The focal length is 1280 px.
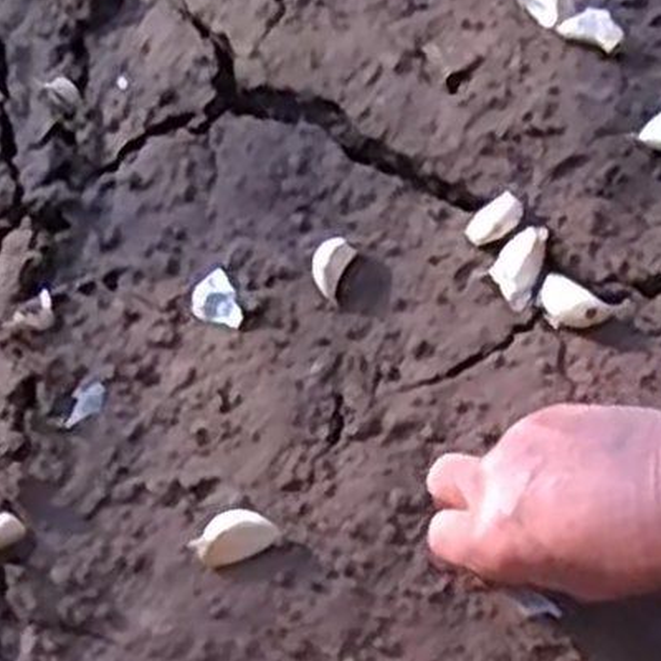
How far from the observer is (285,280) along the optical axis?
1.955 ft

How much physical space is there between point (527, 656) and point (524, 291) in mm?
160

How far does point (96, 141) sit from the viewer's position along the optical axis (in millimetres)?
643

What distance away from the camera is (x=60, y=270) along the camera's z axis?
61.2cm

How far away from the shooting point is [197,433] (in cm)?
57.3

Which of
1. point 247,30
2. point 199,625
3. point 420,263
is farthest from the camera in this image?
point 247,30

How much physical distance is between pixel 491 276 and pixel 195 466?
0.16 meters

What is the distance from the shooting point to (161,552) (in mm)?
548

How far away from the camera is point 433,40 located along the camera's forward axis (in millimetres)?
662

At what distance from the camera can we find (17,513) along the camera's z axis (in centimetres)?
54.8

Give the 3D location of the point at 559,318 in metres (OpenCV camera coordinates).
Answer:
(0.102, -0.005, 0.569)

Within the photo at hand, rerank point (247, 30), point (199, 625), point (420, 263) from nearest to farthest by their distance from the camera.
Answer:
point (199, 625) < point (420, 263) < point (247, 30)

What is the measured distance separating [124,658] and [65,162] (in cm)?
24.9

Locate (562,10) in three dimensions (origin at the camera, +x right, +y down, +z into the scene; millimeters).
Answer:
(120, -166, 663)

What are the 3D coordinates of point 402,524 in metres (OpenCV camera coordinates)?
(0.031, 0.084, 0.549)

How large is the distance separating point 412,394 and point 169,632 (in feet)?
0.48

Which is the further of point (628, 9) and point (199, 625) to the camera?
point (628, 9)

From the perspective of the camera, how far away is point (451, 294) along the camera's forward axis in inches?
23.06

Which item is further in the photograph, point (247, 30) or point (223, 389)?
point (247, 30)

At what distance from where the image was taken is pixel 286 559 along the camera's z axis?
0.55 metres

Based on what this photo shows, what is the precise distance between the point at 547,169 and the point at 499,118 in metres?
0.04

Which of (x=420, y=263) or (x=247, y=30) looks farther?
(x=247, y=30)

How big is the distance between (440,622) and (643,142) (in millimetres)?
252
